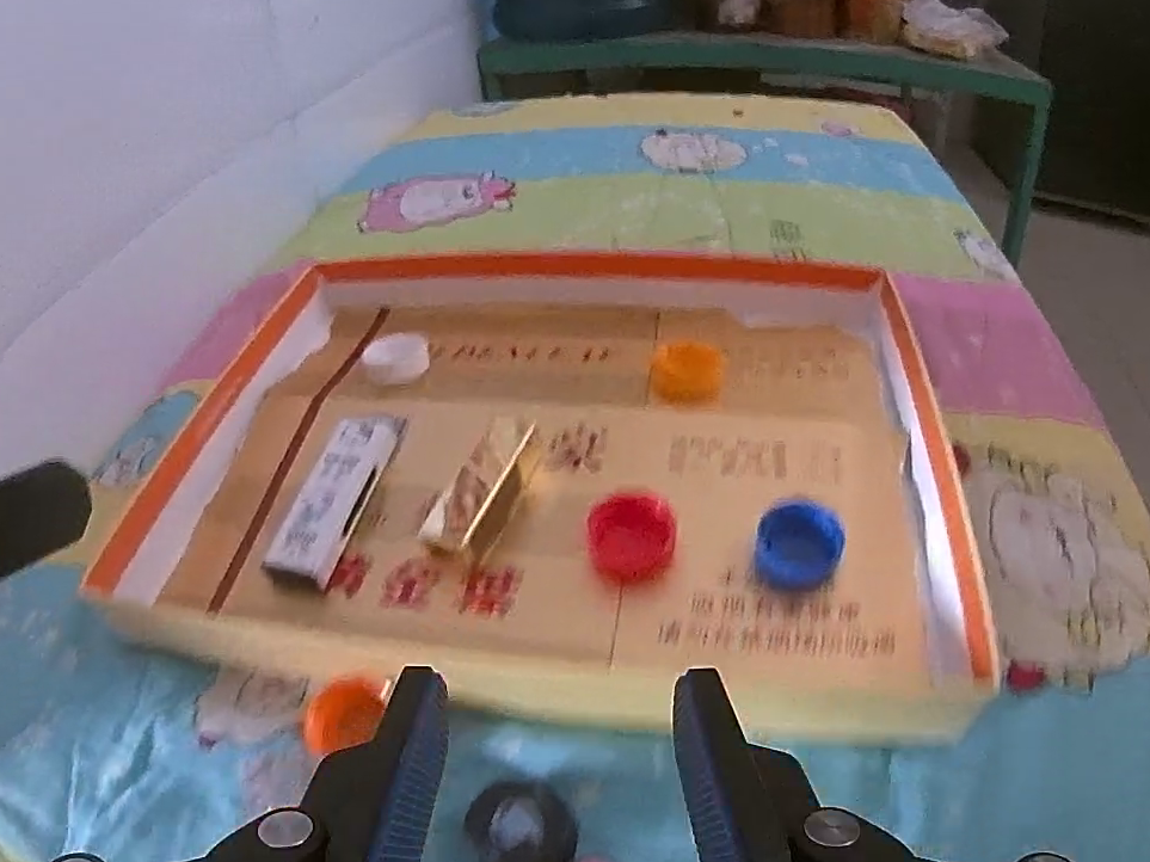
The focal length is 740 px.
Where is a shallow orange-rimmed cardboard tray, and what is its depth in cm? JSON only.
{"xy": [828, 408], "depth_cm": 29.6}
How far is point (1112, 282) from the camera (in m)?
1.354
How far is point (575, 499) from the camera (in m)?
0.271
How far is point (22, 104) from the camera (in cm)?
24.8
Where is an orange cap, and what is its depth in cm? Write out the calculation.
Pixel: (688, 371)
Opposite edges: (650, 371), (723, 371)
Size in pixels = 723 − 650 = 73 px
True size ≈ 3.1 cm
Depth = focal length × true size ÷ size in pixels = 740 × 3.1 ÷ 73 = 31.4 cm
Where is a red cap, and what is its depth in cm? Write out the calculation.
Pixel: (628, 527)
Opposite edges: (586, 537), (676, 537)
Size in pixels = 676 − 586 = 90 px
True size ≈ 3.1 cm
Depth = focal length × true size ÷ size in pixels = 740 × 3.1 ÷ 90 = 25.5 cm
